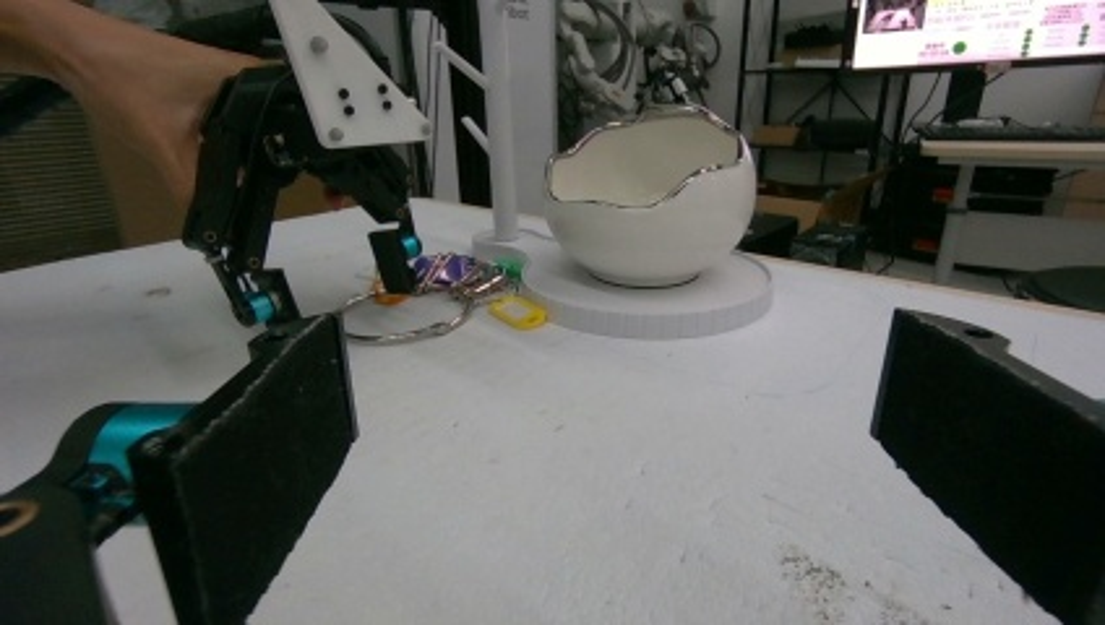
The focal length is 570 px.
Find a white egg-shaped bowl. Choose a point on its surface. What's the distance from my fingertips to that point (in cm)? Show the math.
Where the fingertips would meet: at (596, 345), depth: about 11.2 cm
White egg-shaped bowl: at (650, 186), depth: about 40.3 cm
Ahead = object depth - fingertip depth = 40.3 - 11.2 = 29.1 cm
Right of the fingertips: about 6.1 cm
Down from the fingertips: about -9.6 cm
Straight-line distance = sqrt(ahead^2 + right^2 + down^2) = sqrt(29.1^2 + 6.1^2 + (-9.6)^2) = 31.2 cm
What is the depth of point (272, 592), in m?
0.16
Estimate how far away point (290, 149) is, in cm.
27.2
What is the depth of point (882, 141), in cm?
265.1
